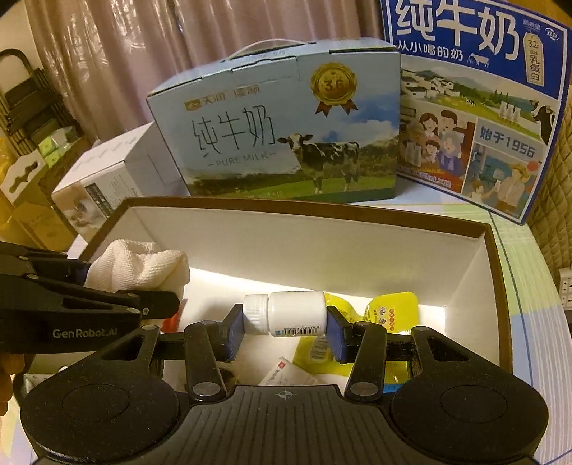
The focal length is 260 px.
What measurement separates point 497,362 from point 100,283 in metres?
0.249

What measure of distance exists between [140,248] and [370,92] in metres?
0.253

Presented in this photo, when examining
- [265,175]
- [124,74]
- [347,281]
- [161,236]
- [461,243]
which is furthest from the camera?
[124,74]

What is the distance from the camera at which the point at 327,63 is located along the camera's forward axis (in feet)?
0.726

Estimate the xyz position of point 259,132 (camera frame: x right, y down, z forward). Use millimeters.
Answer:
(-29, -109, 281)

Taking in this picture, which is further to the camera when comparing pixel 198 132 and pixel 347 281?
pixel 198 132

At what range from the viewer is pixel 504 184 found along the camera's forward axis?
0.255 metres

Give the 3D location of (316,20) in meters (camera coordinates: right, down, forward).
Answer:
(0.124, -0.862, 0.837)

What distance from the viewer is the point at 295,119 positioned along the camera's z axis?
0.268 metres

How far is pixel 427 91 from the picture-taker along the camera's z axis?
0.842ft

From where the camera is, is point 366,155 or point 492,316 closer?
point 492,316

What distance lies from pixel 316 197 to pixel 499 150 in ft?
0.811

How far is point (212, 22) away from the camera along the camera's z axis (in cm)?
88.6

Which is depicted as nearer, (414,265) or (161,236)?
(414,265)

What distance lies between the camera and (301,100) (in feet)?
0.825

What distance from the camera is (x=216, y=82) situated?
0.777ft

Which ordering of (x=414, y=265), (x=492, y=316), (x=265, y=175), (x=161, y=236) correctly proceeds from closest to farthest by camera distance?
(x=492, y=316) < (x=414, y=265) < (x=161, y=236) < (x=265, y=175)

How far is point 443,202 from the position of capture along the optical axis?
0.324m

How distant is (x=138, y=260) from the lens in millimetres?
152

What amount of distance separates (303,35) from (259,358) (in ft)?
3.815

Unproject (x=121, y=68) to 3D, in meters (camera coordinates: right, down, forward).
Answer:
(-0.853, -0.872, 1.016)

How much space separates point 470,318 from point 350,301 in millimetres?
120

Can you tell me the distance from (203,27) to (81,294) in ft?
4.117
